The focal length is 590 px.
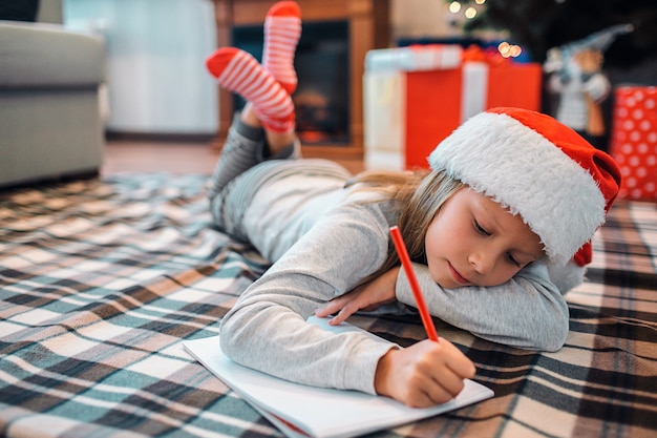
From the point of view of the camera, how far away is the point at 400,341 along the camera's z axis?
714 mm

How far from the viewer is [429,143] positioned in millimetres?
1879

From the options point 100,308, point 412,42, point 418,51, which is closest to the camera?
point 100,308

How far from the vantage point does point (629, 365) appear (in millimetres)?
672

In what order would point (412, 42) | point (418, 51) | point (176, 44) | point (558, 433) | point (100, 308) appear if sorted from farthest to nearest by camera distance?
point (176, 44) > point (412, 42) > point (418, 51) > point (100, 308) > point (558, 433)

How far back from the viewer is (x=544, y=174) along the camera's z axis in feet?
2.03

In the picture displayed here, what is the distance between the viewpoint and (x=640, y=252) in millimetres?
1090

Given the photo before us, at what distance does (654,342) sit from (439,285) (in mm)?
279

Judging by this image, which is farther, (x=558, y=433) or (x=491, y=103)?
(x=491, y=103)

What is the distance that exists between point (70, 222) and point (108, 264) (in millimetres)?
354

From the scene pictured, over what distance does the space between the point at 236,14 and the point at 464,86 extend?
4.23 ft

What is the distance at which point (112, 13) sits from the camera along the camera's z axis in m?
3.16

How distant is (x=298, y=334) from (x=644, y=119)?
1.41m

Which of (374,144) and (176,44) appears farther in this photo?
(176,44)

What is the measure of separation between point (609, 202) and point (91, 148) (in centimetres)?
159

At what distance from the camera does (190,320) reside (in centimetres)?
78

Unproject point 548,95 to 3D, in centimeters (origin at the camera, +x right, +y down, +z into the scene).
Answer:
(72, -41, 194)

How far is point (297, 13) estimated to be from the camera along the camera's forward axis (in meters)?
1.35

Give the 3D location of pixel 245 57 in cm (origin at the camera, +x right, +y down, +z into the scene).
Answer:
(-17, -32, 119)

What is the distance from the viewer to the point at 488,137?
66 centimetres

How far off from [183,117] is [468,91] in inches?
72.3

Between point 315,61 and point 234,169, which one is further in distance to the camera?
point 315,61

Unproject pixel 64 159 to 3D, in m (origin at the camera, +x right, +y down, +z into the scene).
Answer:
(-0.77, -0.18, 1.74)
